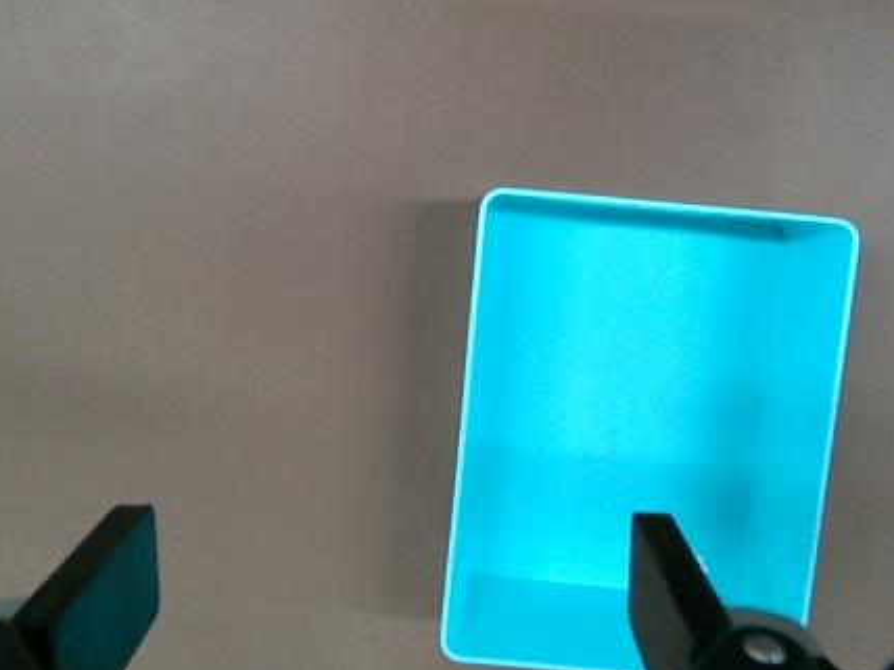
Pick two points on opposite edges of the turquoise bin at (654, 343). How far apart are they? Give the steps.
Physical size ≈ 26.0 cm
Edge pixels: (462, 422), (830, 456)
Size in pixels = sqrt((830 - 462)^2 + (456 - 422)^2) = 370 px
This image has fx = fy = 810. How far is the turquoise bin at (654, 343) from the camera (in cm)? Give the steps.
Distance = focal length * physical size / size in pixels = 810 * 26.0 / 370 = 56.9 cm
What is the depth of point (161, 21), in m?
0.605
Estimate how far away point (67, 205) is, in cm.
62.1
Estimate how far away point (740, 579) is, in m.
0.628
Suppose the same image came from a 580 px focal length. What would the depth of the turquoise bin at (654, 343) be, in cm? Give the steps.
Distance = focal length * physical size / size in pixels = 580 * 26.0 / 370 = 40.8 cm
